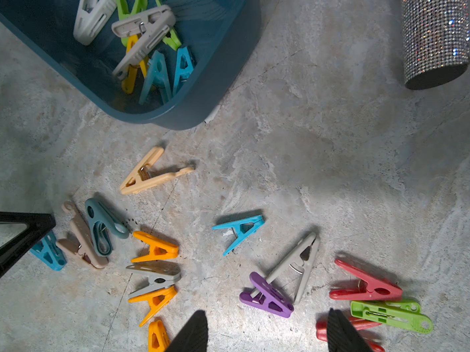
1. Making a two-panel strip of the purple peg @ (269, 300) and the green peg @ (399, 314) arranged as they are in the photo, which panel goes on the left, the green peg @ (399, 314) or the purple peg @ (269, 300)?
the purple peg
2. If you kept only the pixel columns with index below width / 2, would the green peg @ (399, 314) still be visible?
no
